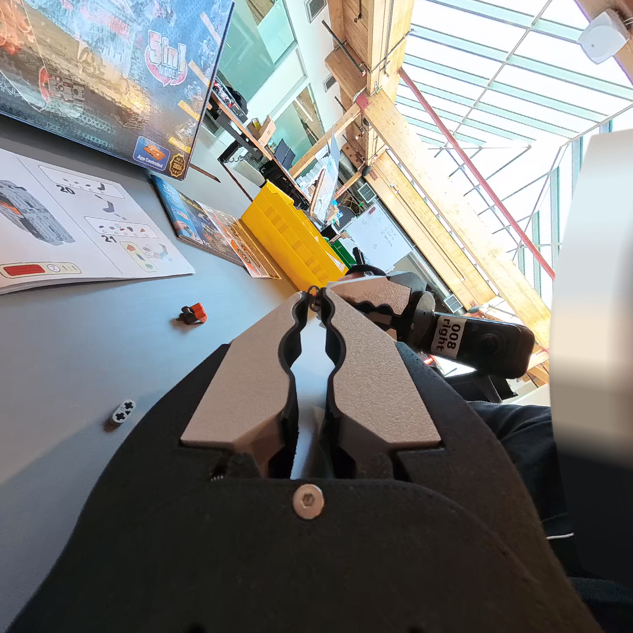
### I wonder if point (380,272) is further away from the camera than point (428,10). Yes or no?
no

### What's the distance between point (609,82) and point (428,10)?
304.9 centimetres

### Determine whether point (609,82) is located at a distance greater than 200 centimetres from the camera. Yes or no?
yes

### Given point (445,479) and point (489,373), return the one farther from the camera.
point (489,373)

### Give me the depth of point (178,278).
27.3 centimetres

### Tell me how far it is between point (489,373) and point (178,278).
30.4 centimetres

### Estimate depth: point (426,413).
7.1 centimetres

